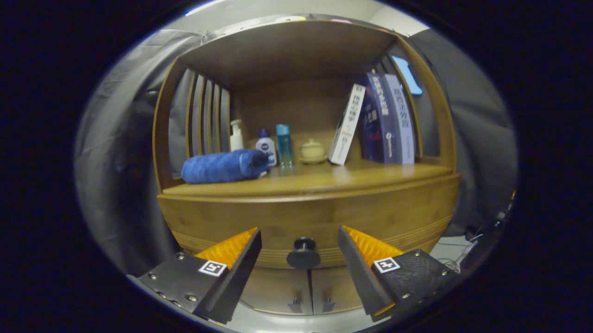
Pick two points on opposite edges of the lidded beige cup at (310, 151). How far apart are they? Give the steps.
Actual size ≈ 6.9 cm
Edges: (300, 151), (324, 151)
Size in the image = 324 - 300 = 24 px
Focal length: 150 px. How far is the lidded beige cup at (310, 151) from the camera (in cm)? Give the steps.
Distance from the camera = focal length * actual size / size in the image = 150 * 6.9 / 24 = 43.1 cm
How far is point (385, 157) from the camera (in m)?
0.311
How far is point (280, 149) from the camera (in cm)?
45.9
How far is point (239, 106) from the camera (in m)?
0.513
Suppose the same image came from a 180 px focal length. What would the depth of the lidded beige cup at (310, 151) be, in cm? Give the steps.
Distance from the camera = focal length * actual size / size in the image = 180 * 6.9 / 24 = 51.8 cm
